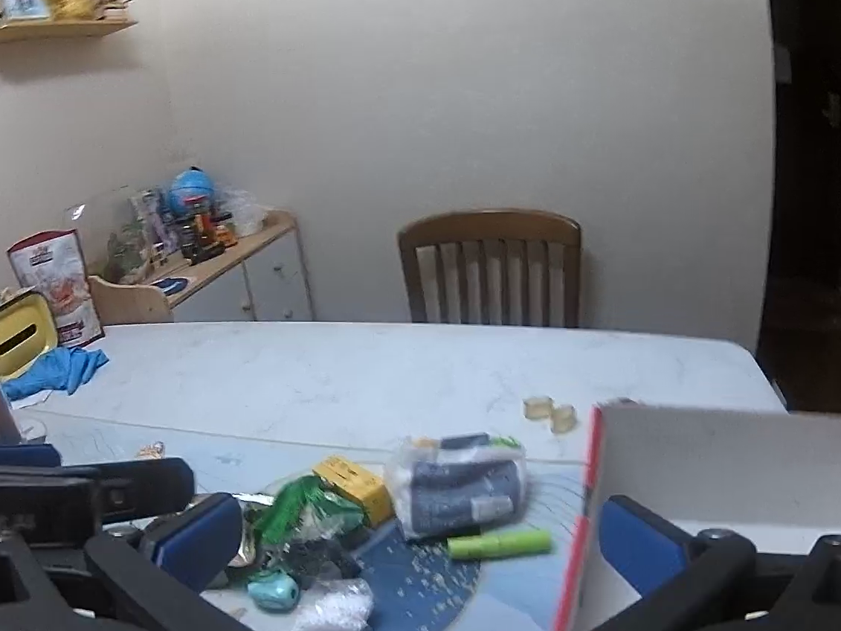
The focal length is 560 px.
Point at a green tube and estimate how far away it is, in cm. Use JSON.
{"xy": [516, 542], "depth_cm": 40.9}
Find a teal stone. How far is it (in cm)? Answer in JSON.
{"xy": [276, 592], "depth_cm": 37.9}
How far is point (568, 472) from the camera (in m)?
0.50
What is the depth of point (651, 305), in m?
1.38
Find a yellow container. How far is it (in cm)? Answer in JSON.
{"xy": [355, 481], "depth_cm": 47.2}
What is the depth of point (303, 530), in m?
0.41
